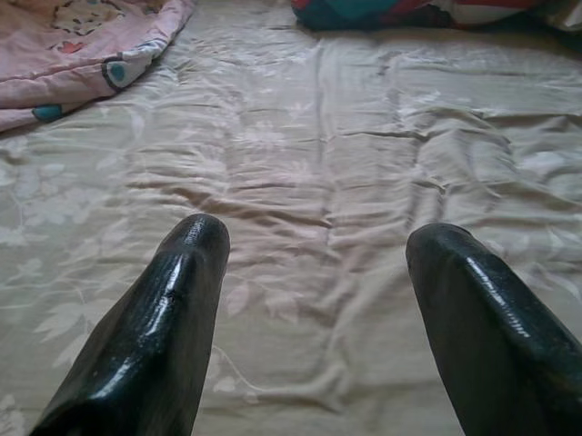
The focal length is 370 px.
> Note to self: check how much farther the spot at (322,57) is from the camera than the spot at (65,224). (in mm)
384 millimetres
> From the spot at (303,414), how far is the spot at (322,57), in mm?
728 millimetres
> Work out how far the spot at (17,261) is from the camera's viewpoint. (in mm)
371 millimetres
